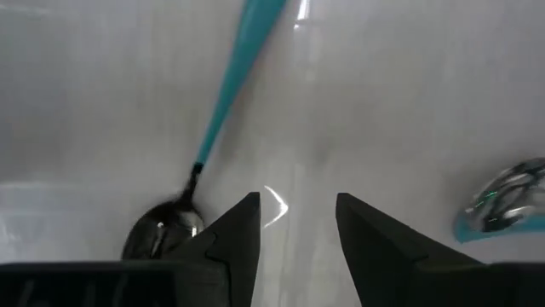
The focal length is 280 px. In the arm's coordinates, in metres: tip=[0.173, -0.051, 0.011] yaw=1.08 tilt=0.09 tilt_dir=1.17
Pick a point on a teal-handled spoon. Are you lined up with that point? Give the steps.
Teal-handled spoon: pixel (223, 101)
Where the gripper would land: (291, 177)
Offset right in the image ≈ -0.029 m
Offset up in the image ≈ 0.038 m
Image right, in the arm's axes = (cos(yaw), sin(yaw)) = (cos(1.08), sin(1.08)) = (0.471, 0.882)
Image up, in the arm's axes = (-sin(yaw), cos(yaw)) = (-0.882, 0.471)
Move = offset right * image right + offset up * image up = -0.029 * (0.471, 0.882) + 0.038 * (-0.882, 0.471) = (-0.047, -0.008) m
Goal = tip + move = (0.173, -0.051) + (-0.047, -0.008) = (0.126, -0.059) m
Length of the move = sqrt((-0.047)^2 + (-0.008)^2) = 0.048 m
Lined up (within 0.02 m)? 0.048 >= 0.02, so no
